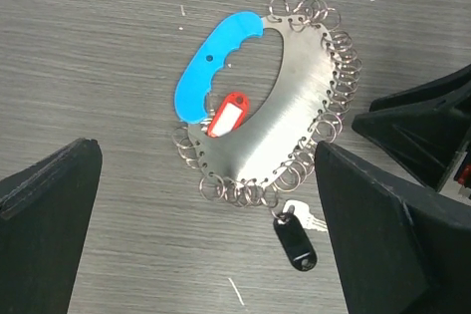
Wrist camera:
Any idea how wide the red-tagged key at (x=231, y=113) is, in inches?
About 0.9 inches.

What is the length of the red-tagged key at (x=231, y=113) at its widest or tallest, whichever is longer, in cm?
About 4.3 centimetres.

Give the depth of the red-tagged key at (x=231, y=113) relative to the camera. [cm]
About 33.1 centimetres.

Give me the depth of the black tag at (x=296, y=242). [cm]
About 31.5 centimetres.

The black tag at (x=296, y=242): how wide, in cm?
About 2.2 centimetres.

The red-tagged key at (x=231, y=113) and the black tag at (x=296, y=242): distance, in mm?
About 117 millimetres.

